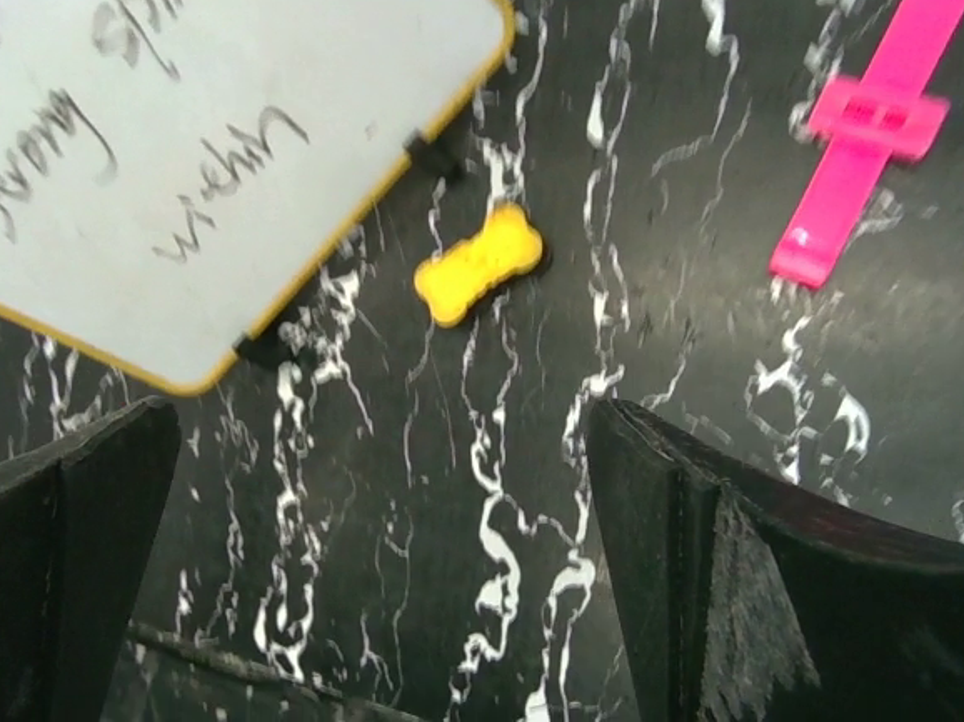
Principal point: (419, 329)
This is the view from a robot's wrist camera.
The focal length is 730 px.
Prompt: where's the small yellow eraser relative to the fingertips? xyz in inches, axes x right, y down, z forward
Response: (1.9, -2.2, 9.1)

